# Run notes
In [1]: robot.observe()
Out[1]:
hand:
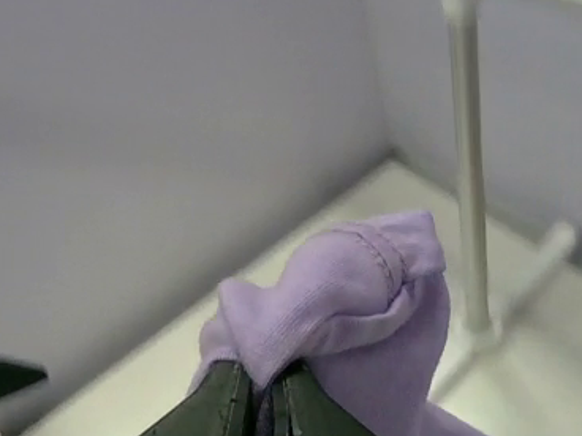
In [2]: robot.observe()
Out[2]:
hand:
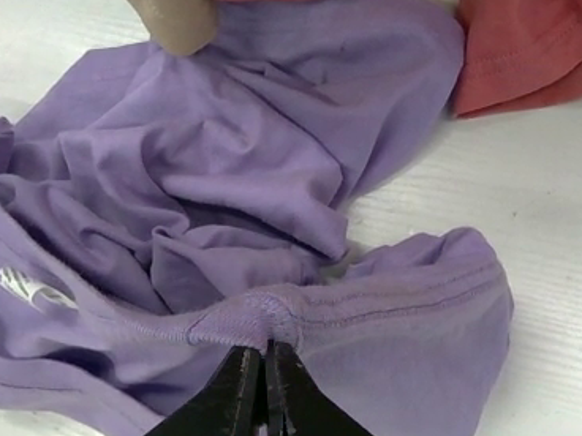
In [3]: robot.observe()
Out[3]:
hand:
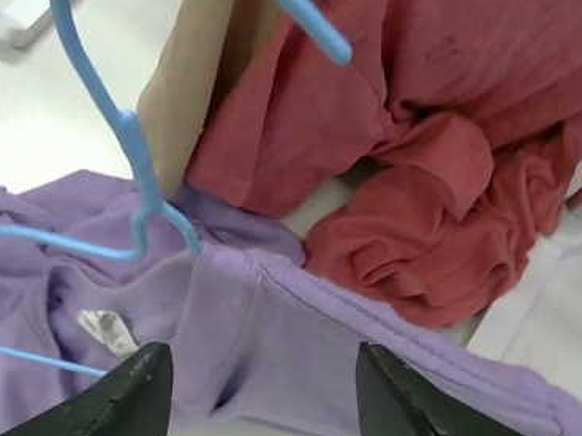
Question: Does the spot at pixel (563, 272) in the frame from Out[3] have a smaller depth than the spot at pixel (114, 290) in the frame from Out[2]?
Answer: no

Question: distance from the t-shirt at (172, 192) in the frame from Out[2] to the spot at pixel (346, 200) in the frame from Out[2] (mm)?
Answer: 84 mm

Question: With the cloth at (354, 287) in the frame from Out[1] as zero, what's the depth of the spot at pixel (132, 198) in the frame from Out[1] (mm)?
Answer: 671 mm

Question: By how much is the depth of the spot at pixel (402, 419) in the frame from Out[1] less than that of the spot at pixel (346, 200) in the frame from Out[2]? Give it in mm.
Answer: 168 mm

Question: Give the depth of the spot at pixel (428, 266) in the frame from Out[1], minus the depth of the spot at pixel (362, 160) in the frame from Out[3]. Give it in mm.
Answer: -445 mm

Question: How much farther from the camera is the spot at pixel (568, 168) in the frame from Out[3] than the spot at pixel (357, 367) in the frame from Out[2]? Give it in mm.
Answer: 351 mm

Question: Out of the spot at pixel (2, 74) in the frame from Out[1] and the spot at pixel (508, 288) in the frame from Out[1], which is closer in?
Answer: the spot at pixel (2, 74) in the frame from Out[1]

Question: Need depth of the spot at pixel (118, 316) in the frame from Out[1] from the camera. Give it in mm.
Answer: 872 mm

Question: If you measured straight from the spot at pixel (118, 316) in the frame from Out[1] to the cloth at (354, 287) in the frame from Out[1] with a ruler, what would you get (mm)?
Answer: 800 mm

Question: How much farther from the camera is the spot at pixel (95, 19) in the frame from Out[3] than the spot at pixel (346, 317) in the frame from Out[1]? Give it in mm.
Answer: 472 mm

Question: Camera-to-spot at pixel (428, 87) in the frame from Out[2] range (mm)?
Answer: 284 mm

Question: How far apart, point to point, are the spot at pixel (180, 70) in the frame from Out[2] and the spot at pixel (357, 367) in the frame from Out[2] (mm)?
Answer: 173 mm

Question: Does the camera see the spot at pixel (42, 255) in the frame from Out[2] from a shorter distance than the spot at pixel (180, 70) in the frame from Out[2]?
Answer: yes

